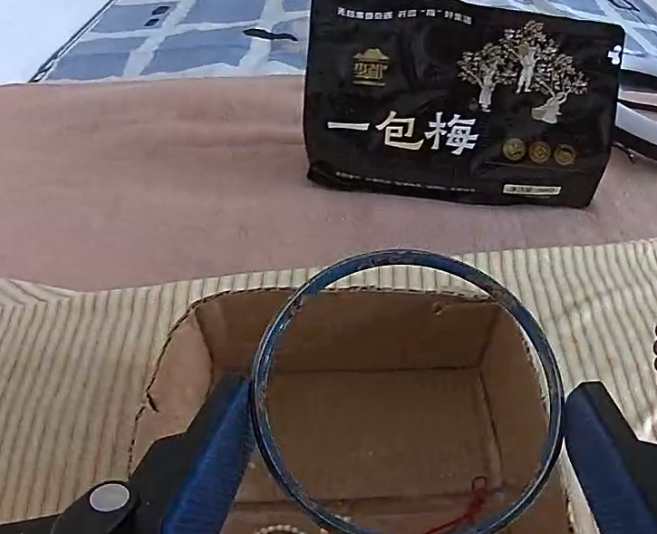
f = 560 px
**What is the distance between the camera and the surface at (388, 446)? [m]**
Roughly 0.281 meters.

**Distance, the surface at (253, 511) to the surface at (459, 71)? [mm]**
My estimate is 322 millimeters.

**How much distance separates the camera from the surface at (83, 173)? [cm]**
The surface at (83, 173) sits about 45.2 centimeters away.

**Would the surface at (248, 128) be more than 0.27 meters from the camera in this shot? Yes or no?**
Yes

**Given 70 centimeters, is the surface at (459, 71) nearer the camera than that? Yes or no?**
Yes

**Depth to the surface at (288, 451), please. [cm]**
28.0 centimeters, roughly.

